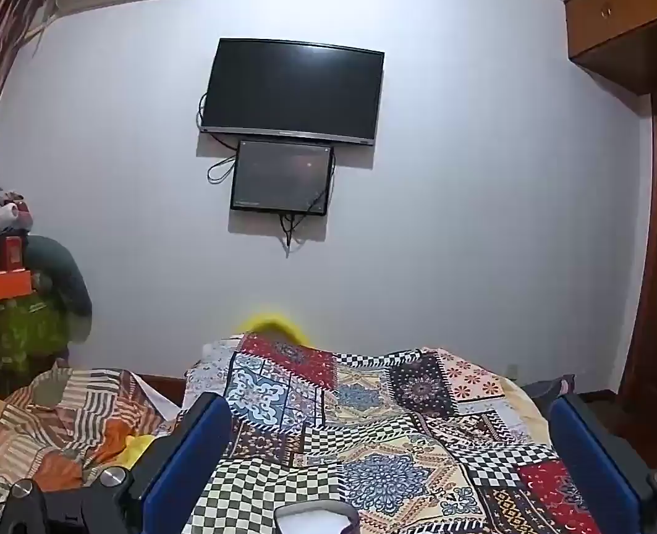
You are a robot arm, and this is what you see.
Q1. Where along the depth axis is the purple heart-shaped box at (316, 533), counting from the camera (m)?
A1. About 0.354 m.

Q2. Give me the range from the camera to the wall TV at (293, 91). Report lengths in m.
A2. About 1.464 m.

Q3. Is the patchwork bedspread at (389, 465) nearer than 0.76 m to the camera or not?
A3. Yep.

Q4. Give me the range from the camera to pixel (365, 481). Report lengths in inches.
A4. About 18.1 in.

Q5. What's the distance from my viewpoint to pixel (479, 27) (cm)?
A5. About 154.5 cm.

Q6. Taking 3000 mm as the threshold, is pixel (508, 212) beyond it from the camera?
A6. Nope.

